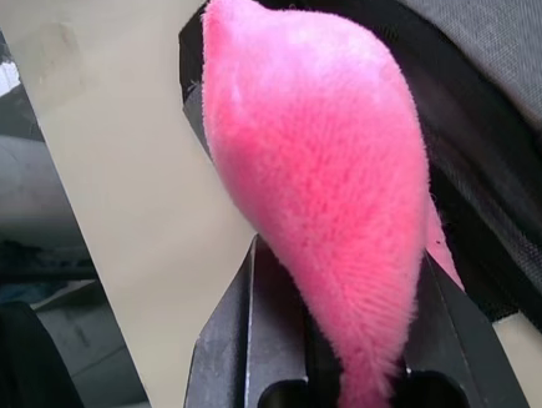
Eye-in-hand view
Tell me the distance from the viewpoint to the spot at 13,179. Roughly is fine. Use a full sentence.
The spot at 13,179 has a depth from the camera of 0.37 m.
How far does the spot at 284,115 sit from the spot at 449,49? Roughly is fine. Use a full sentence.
The straight-line distance between the spot at 449,49 and the spot at 284,115 is 0.08 m.
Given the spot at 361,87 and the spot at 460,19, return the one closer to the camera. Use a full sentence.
Weighing the spot at 361,87 against the spot at 460,19 for camera distance, the nearer is the spot at 361,87.
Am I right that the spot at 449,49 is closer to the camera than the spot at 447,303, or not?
No
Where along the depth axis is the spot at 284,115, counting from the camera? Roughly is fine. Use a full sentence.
The depth at the spot at 284,115 is 0.06 m.
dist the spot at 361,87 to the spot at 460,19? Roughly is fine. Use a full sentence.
distance from the spot at 361,87 to the spot at 460,19 is roughly 0.08 m
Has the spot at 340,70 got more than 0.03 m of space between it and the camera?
Yes
